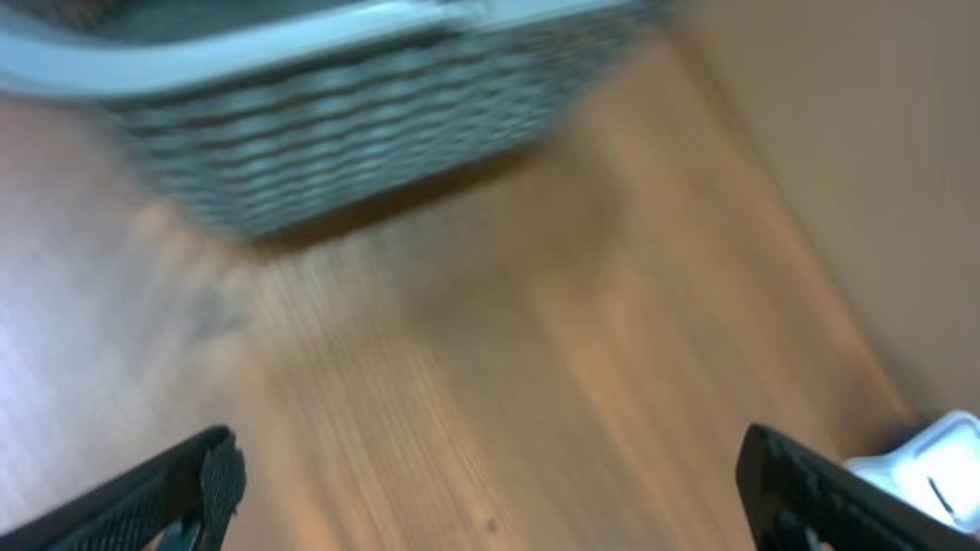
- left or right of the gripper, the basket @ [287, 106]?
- Left
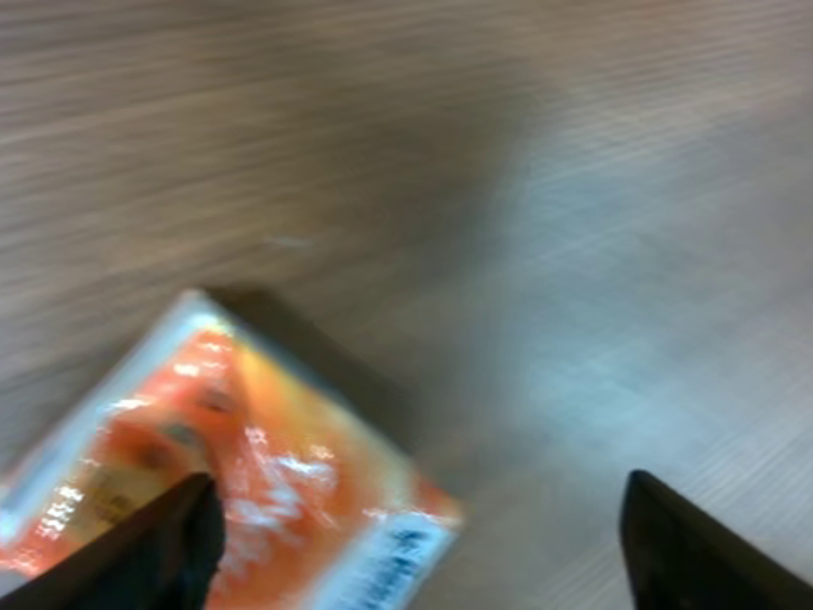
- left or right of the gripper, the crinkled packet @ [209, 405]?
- Left
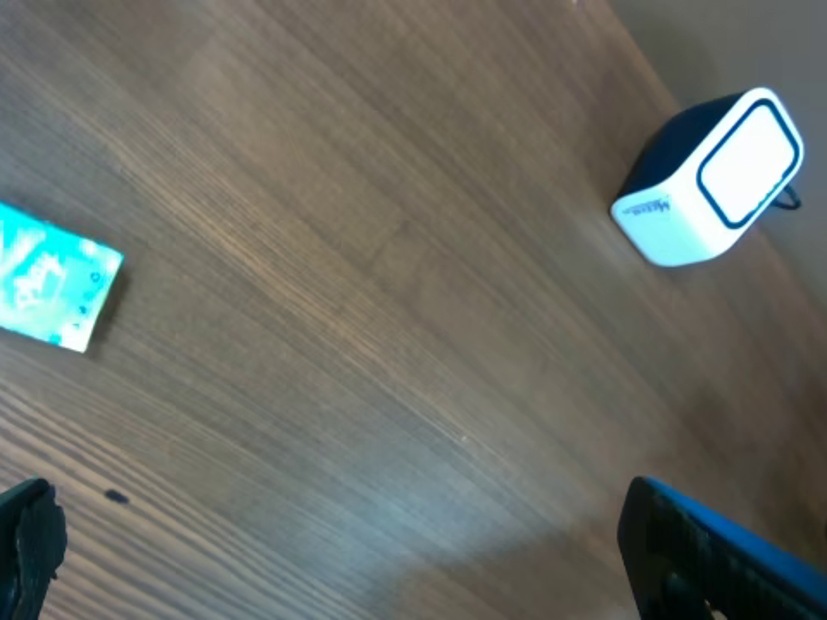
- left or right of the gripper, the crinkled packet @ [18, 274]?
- Left
